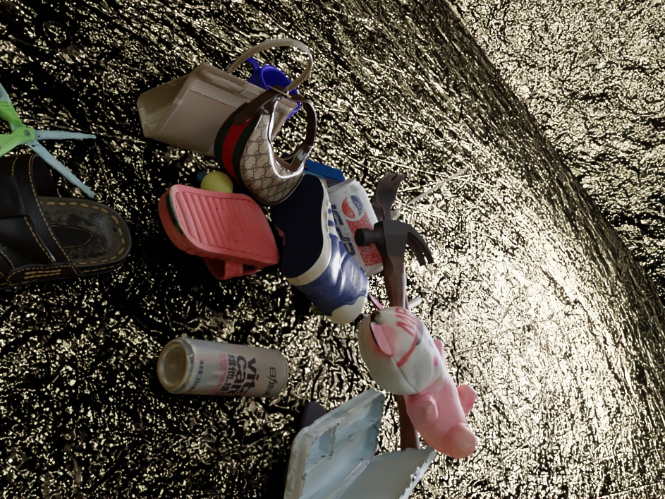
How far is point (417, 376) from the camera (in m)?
0.78
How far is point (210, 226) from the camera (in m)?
0.72
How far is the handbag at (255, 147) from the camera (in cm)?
82.4
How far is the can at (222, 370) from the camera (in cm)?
66.1
